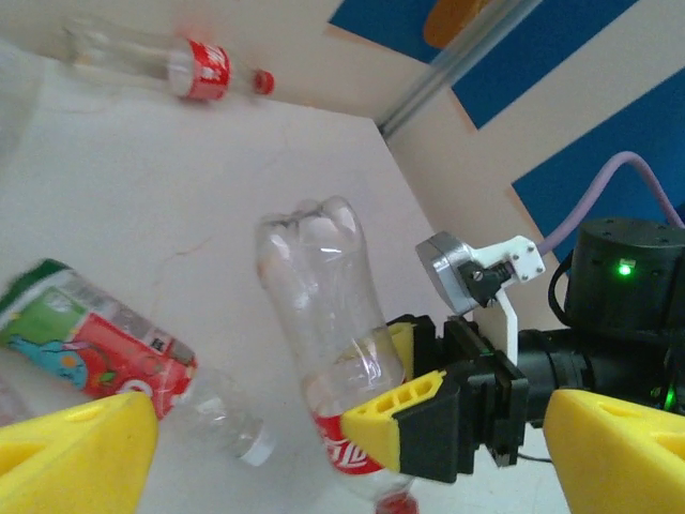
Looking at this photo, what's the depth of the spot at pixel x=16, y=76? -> 0.380m, roughly.
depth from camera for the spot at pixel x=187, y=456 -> Roughly 0.316m.
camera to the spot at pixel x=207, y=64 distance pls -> Roughly 0.465m.
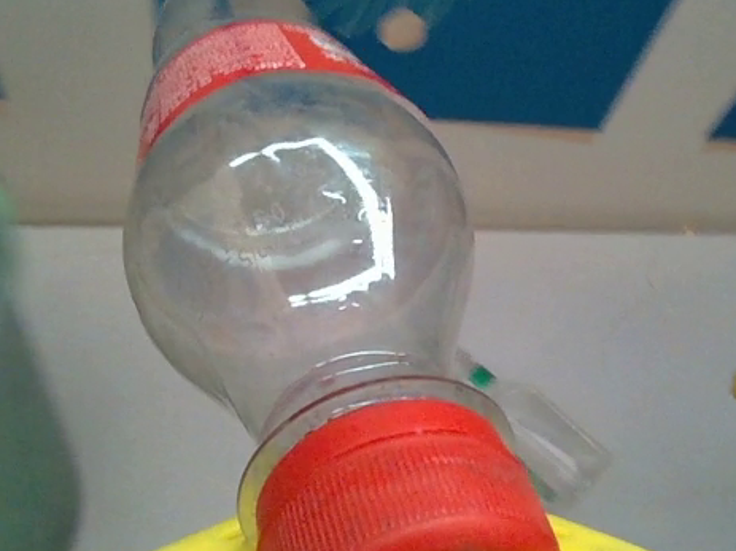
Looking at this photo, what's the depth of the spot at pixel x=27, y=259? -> 0.578m, roughly.
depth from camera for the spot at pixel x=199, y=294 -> Roughly 0.103m.
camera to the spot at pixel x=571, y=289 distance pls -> Roughly 0.667m.
